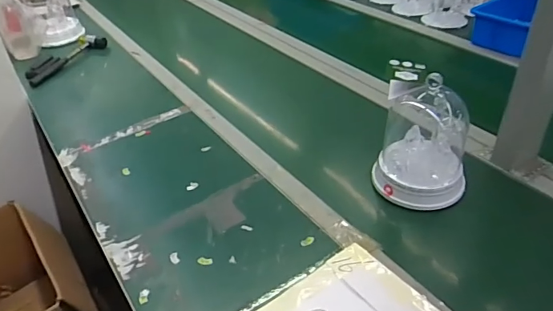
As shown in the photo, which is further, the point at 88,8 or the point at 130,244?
the point at 88,8

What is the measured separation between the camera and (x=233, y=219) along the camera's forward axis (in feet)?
2.439

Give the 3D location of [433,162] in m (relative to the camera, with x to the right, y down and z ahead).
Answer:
(0.261, 0.011, 0.746)

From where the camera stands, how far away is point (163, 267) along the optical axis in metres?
0.675

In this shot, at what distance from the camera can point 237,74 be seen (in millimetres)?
2305

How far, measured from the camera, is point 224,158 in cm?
88.1

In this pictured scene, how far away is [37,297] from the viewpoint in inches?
51.40

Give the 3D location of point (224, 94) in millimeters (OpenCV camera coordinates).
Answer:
(-276, -323, 2362)

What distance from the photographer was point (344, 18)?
5.536ft

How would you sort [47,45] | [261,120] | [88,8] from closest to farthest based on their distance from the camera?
[47,45], [88,8], [261,120]

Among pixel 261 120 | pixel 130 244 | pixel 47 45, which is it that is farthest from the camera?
pixel 261 120

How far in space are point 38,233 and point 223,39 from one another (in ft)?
4.389

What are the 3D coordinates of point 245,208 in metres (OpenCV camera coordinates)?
(-0.052, 0.089, 0.761)

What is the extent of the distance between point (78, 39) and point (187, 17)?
653mm

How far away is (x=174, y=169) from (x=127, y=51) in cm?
62.3

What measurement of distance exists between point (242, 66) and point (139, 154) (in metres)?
1.410

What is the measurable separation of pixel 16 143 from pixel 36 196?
15.7 cm

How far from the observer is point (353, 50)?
170.0 centimetres

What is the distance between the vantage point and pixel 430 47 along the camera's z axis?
1361 mm

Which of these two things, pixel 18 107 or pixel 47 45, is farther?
pixel 47 45

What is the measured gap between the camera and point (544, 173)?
78.3 centimetres

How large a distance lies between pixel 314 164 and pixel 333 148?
240mm

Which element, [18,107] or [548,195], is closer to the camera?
[548,195]
